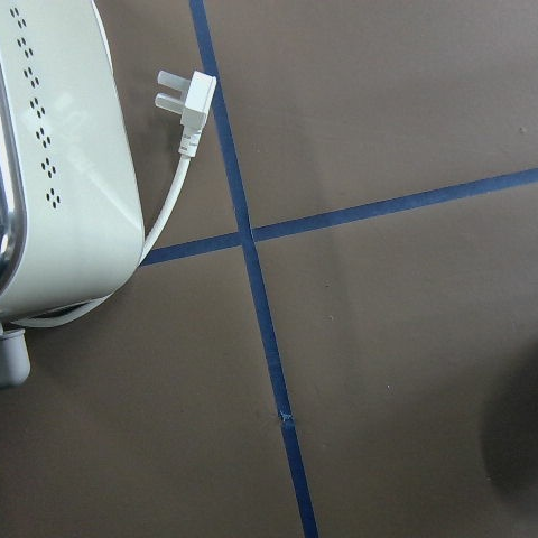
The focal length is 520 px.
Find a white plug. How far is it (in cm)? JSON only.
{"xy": [197, 90], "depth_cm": 34.2}
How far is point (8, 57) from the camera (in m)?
0.212
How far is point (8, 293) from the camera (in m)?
0.209
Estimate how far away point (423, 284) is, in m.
0.373
